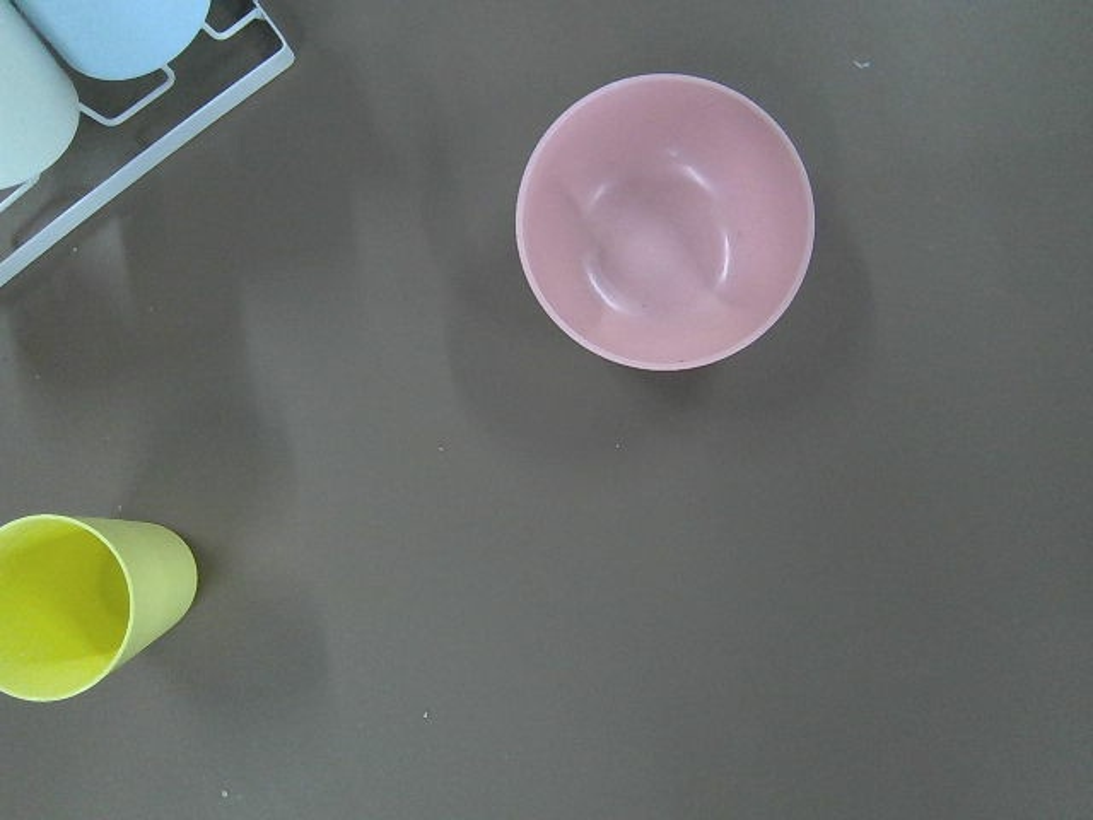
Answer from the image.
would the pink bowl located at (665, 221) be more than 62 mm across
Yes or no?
yes
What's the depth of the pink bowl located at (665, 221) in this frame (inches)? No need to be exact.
16
